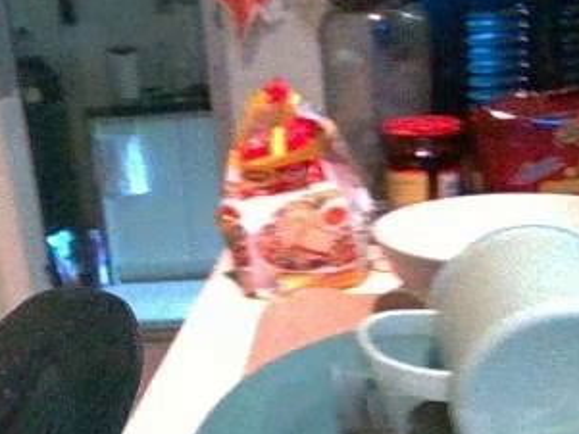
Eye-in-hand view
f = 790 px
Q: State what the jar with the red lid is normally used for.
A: It is normally used for storing food and keeping it sealed.
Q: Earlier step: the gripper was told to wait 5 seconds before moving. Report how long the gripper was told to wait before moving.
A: 5 seconds
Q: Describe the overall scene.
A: A blurry indoor view shows a cluttered counter with pale cups and dishes in the foreground on the right. Behind them are a colourful red and yellow plastic package and a jar, and part of a dark object shows at the lower left.
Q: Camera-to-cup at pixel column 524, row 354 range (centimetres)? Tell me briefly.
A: Looks like 25.2 cm.
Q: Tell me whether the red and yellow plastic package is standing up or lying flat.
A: Standing up
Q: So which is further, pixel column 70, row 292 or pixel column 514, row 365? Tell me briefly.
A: Pixel column 514, row 365 is farther.
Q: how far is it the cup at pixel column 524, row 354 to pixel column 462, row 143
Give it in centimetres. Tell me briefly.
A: Around 34.3 cm.
